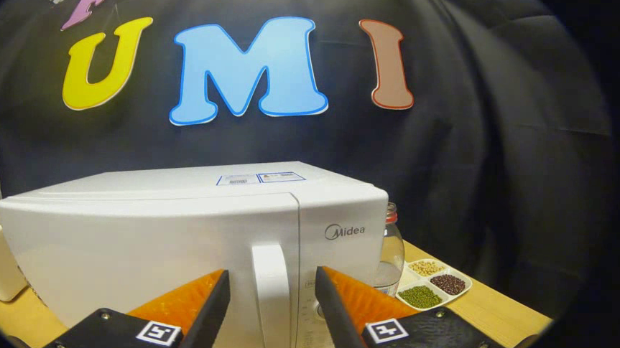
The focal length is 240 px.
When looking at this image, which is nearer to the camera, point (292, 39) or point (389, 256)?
point (389, 256)

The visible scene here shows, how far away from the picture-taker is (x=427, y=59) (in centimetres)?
55.6

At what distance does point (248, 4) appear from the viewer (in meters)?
0.442

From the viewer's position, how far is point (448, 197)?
602 mm

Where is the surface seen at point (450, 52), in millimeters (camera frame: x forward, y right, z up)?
(543, 460, 429)

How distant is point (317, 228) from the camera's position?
15.5cm

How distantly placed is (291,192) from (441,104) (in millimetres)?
615

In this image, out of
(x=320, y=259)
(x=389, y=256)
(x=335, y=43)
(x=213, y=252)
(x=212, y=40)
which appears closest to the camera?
(x=213, y=252)

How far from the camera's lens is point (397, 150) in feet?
1.852

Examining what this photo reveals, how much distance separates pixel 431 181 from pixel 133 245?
66.8cm

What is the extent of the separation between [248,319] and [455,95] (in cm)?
75.0

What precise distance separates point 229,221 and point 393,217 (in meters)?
0.161

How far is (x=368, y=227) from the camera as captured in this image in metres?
0.167

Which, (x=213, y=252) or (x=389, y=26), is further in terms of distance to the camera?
(x=389, y=26)

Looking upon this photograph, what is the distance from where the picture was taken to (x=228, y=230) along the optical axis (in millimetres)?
138

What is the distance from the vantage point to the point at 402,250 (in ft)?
0.763

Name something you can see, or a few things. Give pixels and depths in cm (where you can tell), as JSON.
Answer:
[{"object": "microwave", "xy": [152, 255], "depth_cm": 12.4}, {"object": "vertical door handle", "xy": [271, 302], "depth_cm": 12.3}, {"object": "glass jar", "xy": [391, 255]}]

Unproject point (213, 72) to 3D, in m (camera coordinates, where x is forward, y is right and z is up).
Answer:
(0.433, -0.200, 0.257)
